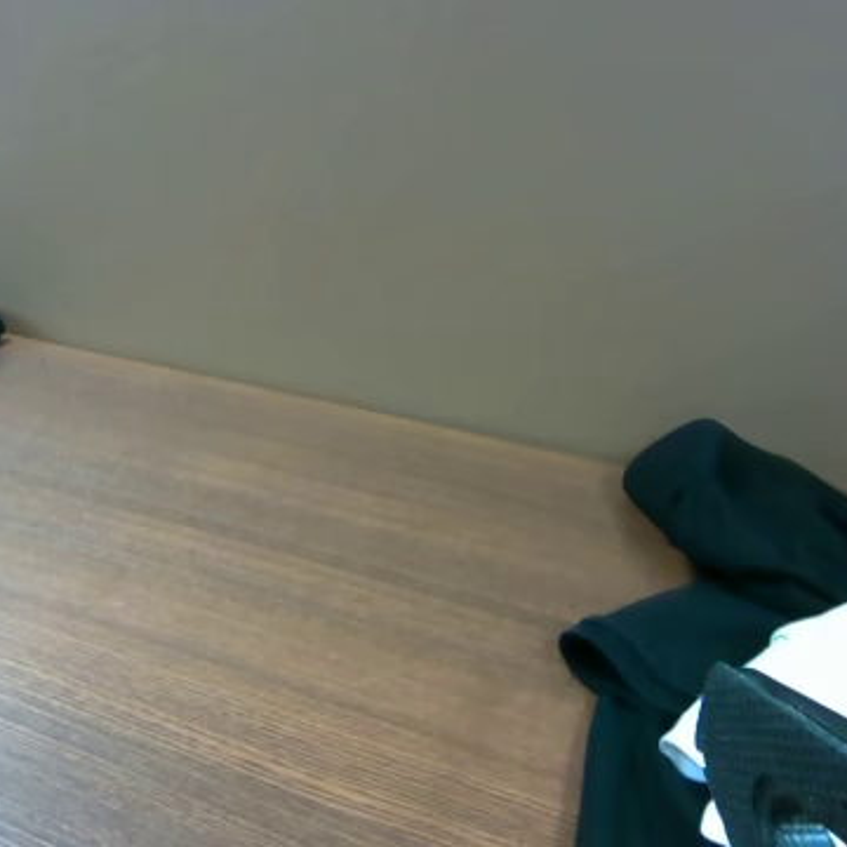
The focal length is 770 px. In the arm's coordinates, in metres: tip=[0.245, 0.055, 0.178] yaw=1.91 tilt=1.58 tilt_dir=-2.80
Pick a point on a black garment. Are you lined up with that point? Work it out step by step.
Black garment: at (758, 542)
Spot straight below the gripper: below the picture
Gap right in the picture ≈ 0.248 m
Gap up in the picture ≈ 0.303 m
Picture right, in the arm's axes = (cos(yaw), sin(yaw)) = (cos(1.91), sin(1.91)) = (-0.333, 0.943)
Picture up, in the arm's axes = (-sin(yaw), cos(yaw)) = (-0.943, -0.333)
Move = gap right × picture right + gap up × picture up = 0.248 × (-0.333, 0.943) + 0.303 × (-0.943, -0.333) = (-0.368, 0.133) m
New position = tip + move = (0.245, 0.055) + (-0.368, 0.133) = (-0.123, 0.188) m
Distance to move = √((-0.368)² + 0.133²) = 0.391 m
Lined up (within 0.02 m)? 0.391 ≥ 0.02, so no
